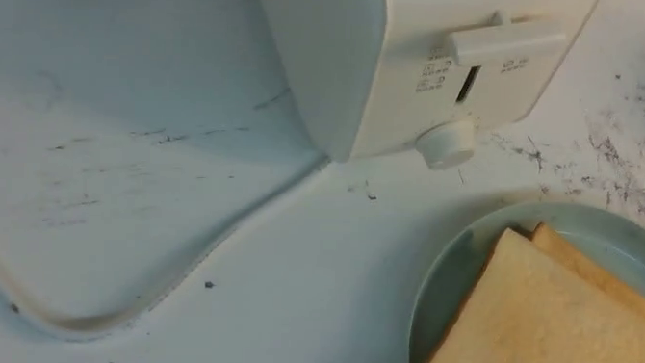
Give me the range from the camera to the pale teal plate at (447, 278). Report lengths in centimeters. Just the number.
46.9
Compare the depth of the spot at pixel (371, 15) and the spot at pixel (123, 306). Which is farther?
spot at pixel (123, 306)
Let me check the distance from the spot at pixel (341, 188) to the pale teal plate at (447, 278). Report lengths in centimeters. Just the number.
7.7
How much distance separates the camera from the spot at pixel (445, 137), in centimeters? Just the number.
44.3
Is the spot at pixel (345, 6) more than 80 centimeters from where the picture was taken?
Nope.
